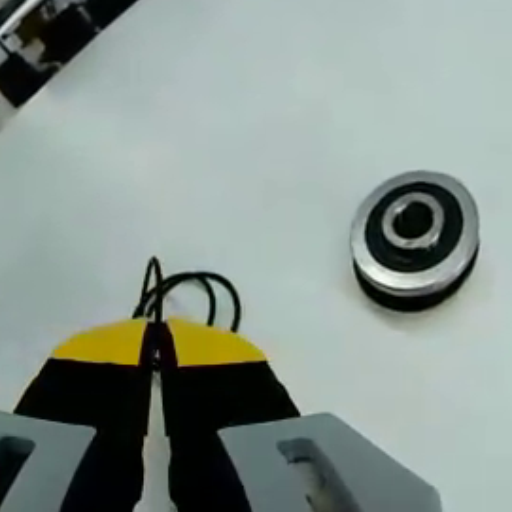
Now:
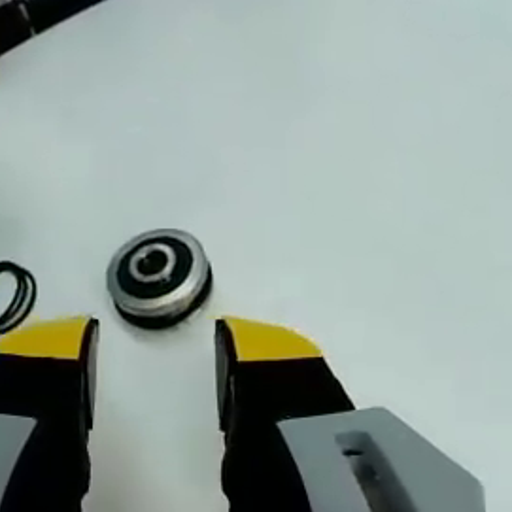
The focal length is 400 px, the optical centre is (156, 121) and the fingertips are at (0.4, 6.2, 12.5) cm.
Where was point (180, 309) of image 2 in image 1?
[447, 282]
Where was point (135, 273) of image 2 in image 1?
[391, 236]
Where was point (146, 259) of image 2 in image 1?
[402, 218]
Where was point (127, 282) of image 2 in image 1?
[379, 248]
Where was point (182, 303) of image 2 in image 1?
[452, 273]
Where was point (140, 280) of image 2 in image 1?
[398, 245]
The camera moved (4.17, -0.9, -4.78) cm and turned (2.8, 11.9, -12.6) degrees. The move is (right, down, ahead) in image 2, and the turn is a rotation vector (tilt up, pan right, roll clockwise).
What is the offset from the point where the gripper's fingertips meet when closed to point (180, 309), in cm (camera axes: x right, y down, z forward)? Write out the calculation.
Same point in image 1: (447, 282)
Lens distortion: too large to triangulate
Depth by eye ≈ 14.0 cm
Right of the camera ≈ 0.9 cm
Down from the camera ≈ 7.2 cm
Offset = (right, down, depth) - fingertips = (0.9, 7.2, 14.0) - (0.4, 6.2, 12.5) = (0.5, 1.0, 1.5) cm
Between the fingers? maybe
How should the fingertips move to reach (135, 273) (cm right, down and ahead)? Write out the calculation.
Same point in image 1: (391, 236)
Lens distortion: too large to triangulate
Depth by eye ≈ 15.0 cm
Right of the camera ≈ -0.9 cm
Down from the camera ≈ 6.0 cm
Offset = (right, down, depth) - fingertips = (-0.9, 6.0, 15.0) - (0.4, 6.2, 12.5) = (-1.3, -0.2, 2.5) cm
Between the fingers? no
